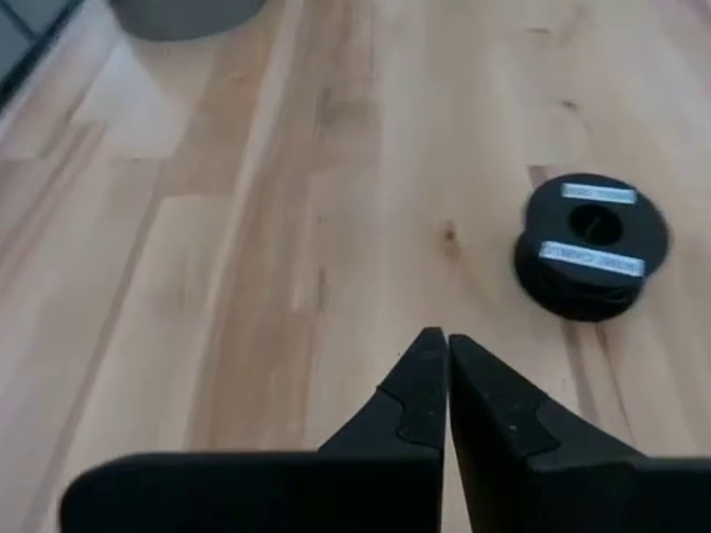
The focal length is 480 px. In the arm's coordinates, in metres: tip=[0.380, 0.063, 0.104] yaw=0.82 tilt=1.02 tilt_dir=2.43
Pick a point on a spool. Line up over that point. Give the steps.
Spool: at (593, 246)
Spot straight below the gripper: (444, 476)
Error right in the image ≈ 0.070 m
Error up in the image ≈ 0.087 m
Image right, in the arm's axes = (cos(yaw), sin(yaw)) = (cos(0.82), sin(0.82)) = (0.682, 0.731)
Image up, in the arm's axes = (-sin(yaw), cos(yaw)) = (-0.731, 0.682)
Move = error right × image right + error up × image up = 0.070 × (0.682, 0.731) + 0.087 × (-0.731, 0.682) = (-0.016, 0.111) m
Target = tip + move = (0.380, 0.063) + (-0.016, 0.111) = (0.364, 0.174) m
Distance to move = √((-0.016)² + 0.111²) = 0.112 m
Lined up already (within 0.02 m)? 0.112 ≥ 0.02, so no
